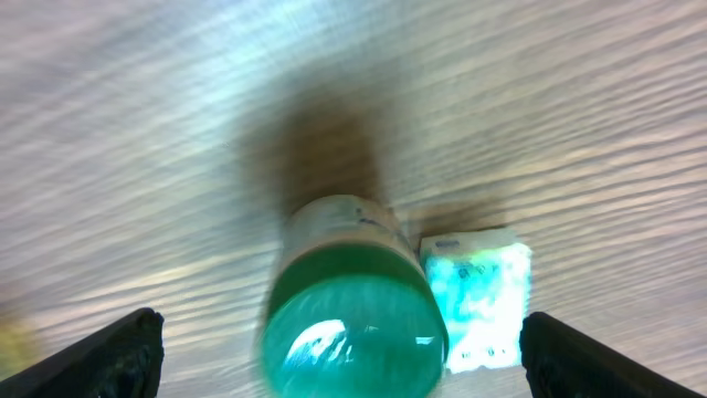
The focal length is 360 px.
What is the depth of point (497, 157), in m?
0.188
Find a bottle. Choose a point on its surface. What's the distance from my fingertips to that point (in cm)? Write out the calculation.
Where the fingertips would meet: pixel (349, 329), depth ≈ 9.5 cm
Bottle: pixel (355, 341), depth ≈ 10.7 cm
Forward = object depth − fingertip depth = 10.7 − 9.5 = 1.2 cm
Right of the fingertips ≈ 0.2 cm
Down from the fingertips ≈ 0.8 cm
Total distance = √(forward² + right² + down²) = √(1.2² + 0.2² + 0.8²) = 1.5 cm
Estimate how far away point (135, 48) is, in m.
0.159
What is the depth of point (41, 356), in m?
0.207
